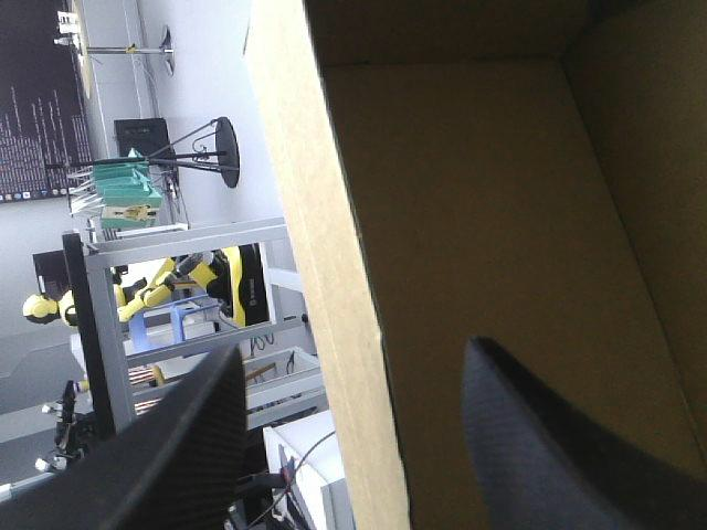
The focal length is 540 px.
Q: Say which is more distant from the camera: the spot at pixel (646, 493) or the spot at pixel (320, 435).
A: spot at pixel (320, 435)
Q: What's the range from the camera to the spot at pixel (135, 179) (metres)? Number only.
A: 3.45
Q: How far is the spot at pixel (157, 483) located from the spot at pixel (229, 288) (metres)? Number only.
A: 3.53
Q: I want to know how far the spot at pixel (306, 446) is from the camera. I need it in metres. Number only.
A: 1.60
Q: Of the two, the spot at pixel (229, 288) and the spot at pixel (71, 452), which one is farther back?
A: spot at pixel (229, 288)
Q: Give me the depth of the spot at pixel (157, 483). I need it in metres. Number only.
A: 0.07
